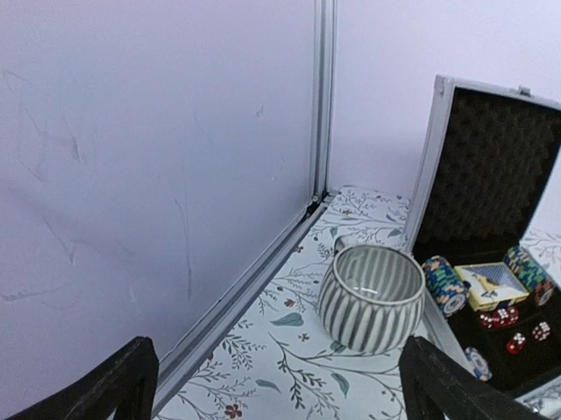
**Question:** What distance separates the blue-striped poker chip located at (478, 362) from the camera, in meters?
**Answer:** 0.204 meters

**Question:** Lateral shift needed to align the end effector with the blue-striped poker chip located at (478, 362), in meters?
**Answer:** right 0.181 meters

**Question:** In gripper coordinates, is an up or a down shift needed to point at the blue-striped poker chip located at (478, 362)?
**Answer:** down

